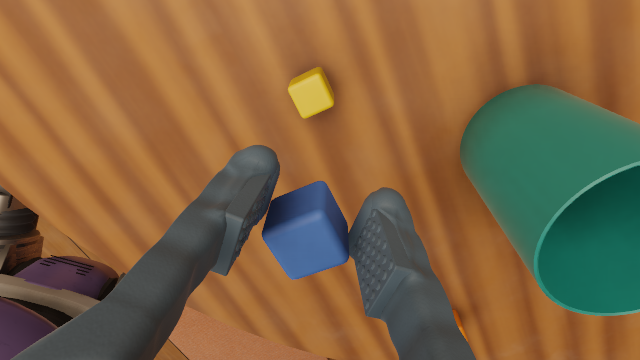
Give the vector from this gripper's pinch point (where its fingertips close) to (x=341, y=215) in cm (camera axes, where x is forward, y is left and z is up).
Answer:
(0.1, -1.0, -0.5)

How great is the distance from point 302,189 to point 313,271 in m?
0.03

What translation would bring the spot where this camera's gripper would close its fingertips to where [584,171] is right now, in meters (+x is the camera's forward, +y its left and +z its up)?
(0.019, -0.114, 0.012)

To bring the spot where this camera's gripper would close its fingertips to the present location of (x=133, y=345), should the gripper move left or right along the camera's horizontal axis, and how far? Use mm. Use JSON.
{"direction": "left", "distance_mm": 29}

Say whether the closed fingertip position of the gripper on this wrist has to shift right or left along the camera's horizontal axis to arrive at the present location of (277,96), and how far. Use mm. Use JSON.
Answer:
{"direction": "left", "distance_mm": 28}

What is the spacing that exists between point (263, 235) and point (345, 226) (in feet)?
0.10

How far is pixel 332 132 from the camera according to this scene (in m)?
0.27

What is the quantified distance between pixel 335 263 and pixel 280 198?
32 mm

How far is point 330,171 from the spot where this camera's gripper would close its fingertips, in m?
0.15

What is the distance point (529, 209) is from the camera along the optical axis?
0.17m

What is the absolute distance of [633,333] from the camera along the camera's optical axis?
1.183 feet

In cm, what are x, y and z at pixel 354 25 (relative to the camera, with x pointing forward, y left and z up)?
(23.3, -2.2, 9.9)

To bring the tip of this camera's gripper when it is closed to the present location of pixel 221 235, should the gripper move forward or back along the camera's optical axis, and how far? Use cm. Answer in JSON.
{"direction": "back", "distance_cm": 4.0}

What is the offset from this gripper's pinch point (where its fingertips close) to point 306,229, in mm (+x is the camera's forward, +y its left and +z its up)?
(-18, 3, -8)

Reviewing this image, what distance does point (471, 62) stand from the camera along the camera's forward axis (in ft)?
0.79

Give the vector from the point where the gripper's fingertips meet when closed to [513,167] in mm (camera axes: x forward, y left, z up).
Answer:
(58, -105, 15)

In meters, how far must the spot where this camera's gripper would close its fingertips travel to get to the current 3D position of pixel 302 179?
0.15

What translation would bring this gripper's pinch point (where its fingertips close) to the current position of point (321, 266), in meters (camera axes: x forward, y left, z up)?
(-0.011, -0.002, -0.022)

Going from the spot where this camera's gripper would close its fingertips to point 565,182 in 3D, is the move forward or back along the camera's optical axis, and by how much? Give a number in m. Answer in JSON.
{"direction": "forward", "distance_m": 0.023}

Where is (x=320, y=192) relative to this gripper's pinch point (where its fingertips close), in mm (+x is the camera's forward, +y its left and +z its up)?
(-10, -2, 4)
